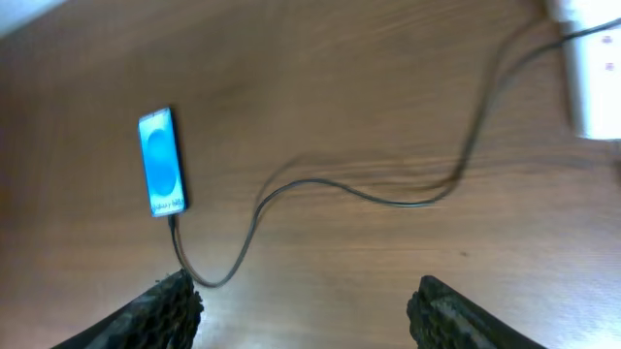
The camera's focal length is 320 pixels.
> Which object lies further away from the lens, the surface at 244,28 or the surface at 529,194?
the surface at 244,28
> What distance separates the surface at 149,244 from the camera?
50.8 centimetres
> The surface at 393,26 vs the surface at 603,171, which is nearer the lens?
the surface at 603,171
> Let me check the distance from the surface at 149,244 to the surface at 244,28.
36.6 centimetres
> depth of the surface at 181,26
48.4 centimetres
